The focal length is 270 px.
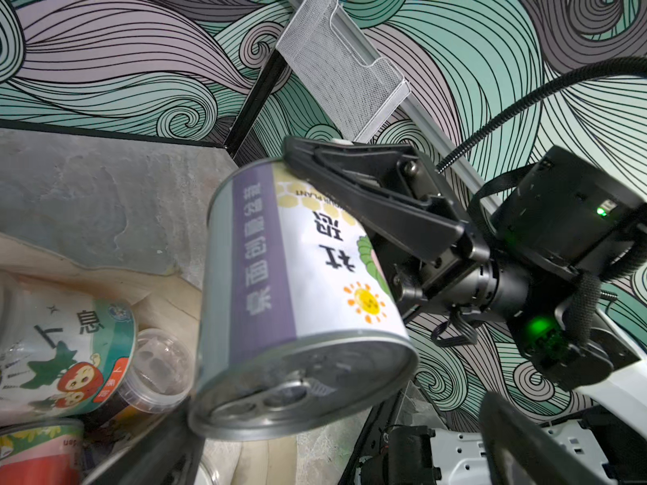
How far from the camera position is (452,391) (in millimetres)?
690

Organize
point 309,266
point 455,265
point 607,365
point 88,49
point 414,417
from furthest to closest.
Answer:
point 414,417, point 88,49, point 607,365, point 455,265, point 309,266

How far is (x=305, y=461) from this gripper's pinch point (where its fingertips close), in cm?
40.9

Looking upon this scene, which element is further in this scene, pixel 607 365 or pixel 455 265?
pixel 607 365

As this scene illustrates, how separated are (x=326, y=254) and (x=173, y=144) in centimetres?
70.2

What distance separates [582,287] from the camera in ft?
0.505

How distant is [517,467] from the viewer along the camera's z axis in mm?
72

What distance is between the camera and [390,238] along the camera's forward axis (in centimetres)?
11.9

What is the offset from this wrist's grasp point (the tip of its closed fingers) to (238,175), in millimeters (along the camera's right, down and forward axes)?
(-42, -78, 24)

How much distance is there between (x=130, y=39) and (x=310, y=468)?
72.0 centimetres

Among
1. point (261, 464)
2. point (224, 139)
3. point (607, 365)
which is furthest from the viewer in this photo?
point (224, 139)

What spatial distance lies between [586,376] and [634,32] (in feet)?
1.708

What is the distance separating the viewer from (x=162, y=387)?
0.773 feet

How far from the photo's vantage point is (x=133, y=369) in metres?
0.224

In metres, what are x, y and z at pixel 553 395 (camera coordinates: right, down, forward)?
(0.520, 0.324, 0.570)

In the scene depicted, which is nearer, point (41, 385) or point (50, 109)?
point (41, 385)

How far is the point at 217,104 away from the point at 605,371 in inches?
31.54

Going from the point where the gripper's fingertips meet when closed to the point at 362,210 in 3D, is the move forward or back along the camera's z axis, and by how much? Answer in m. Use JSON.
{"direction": "forward", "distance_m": 0.020}

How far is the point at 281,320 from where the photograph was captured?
7.0 cm

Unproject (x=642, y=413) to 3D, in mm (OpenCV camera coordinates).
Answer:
(240, 120, 184)

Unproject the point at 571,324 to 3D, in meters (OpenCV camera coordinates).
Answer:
(0.158, 0.049, 0.160)

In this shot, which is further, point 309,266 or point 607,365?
point 607,365

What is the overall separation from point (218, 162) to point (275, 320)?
72.6cm

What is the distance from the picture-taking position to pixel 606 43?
39.6cm

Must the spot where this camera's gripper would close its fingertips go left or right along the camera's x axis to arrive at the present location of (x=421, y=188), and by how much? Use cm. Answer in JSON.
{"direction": "right", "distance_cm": 4.3}

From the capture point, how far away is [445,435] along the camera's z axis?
14.80 inches

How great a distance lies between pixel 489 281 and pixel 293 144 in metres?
0.131
